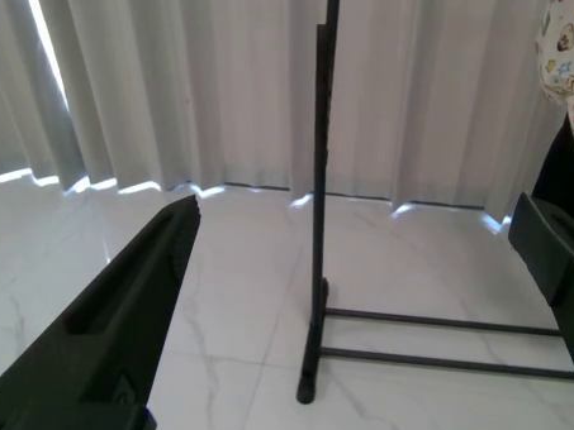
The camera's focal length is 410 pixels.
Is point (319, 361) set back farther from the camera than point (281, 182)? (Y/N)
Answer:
N.
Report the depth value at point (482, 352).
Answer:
1001 millimeters.
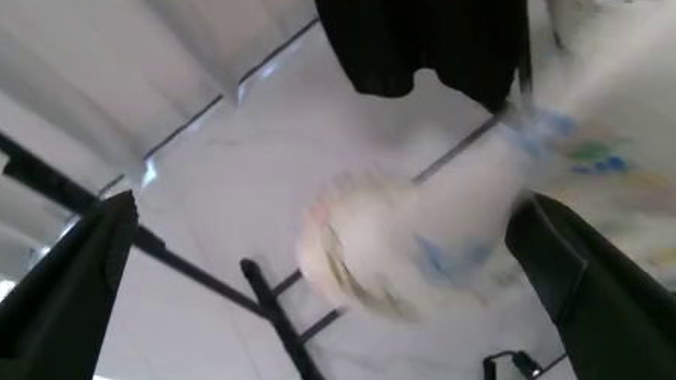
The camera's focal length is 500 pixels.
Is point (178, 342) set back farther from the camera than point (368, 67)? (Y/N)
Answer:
Y.
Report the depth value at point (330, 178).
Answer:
1312 millimeters.
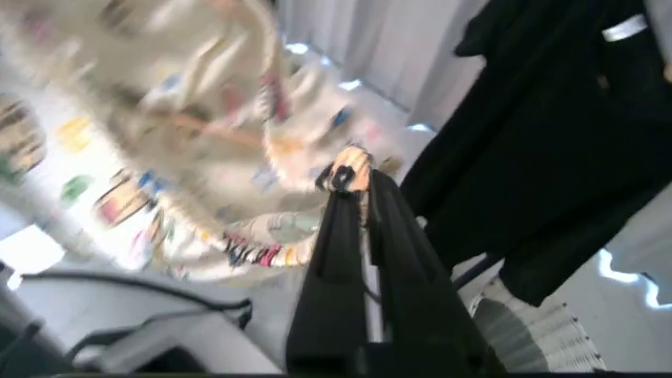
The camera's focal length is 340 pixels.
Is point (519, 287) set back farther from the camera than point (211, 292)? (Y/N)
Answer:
N.
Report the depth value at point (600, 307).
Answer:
1268 millimeters.
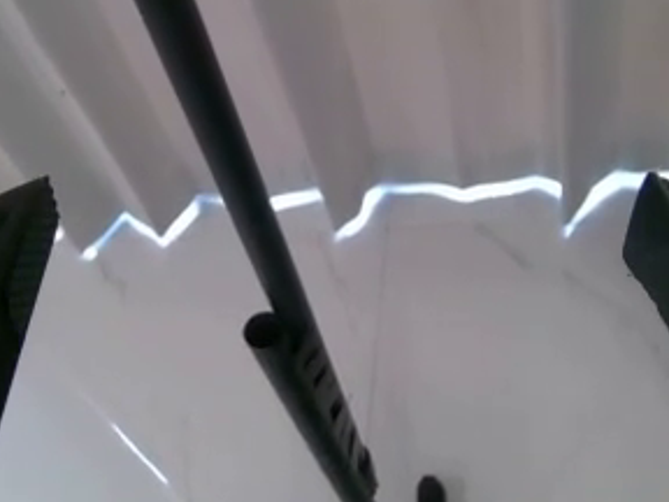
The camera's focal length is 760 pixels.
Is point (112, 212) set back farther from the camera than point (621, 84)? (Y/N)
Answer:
Y.
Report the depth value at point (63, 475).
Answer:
1225 millimeters.
